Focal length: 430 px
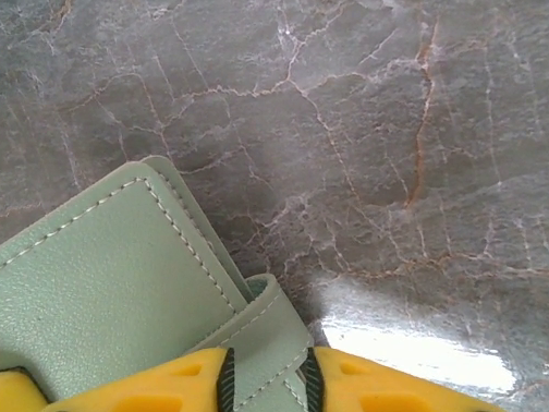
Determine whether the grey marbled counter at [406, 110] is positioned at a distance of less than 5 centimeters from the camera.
no
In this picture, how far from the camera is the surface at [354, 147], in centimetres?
10.6 centimeters
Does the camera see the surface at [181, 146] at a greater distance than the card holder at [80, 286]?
yes
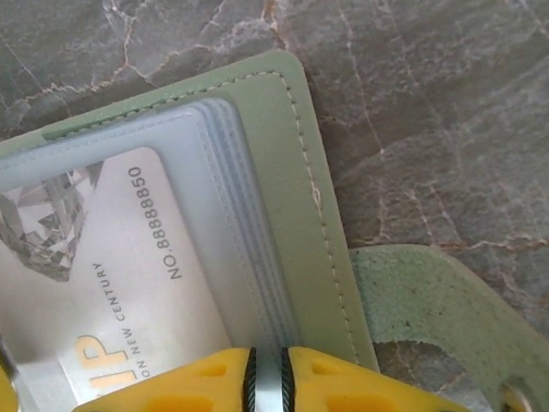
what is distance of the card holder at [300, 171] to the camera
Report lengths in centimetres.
8.2 centimeters
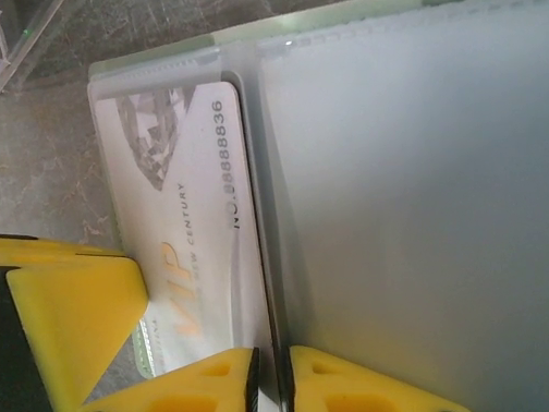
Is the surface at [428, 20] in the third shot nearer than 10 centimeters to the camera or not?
yes
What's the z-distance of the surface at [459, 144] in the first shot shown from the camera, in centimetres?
9.8 centimeters
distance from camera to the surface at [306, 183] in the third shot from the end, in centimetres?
11.1 centimeters
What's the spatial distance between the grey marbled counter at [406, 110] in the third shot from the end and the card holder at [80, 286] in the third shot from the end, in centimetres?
8.2 centimeters
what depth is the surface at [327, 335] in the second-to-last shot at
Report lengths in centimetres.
8.9 centimeters
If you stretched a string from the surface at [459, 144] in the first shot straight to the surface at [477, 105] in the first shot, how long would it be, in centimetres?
0.9 centimeters
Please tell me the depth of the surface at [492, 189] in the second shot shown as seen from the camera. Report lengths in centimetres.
8.0 centimeters
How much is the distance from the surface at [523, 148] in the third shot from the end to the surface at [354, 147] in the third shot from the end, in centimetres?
3.7 centimeters
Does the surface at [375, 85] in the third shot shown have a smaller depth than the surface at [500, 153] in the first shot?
yes
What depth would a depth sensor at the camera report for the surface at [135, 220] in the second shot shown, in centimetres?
8.6 centimeters
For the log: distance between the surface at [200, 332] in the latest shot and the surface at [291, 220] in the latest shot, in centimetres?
4.3 centimeters
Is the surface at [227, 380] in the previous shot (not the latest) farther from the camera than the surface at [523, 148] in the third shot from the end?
no
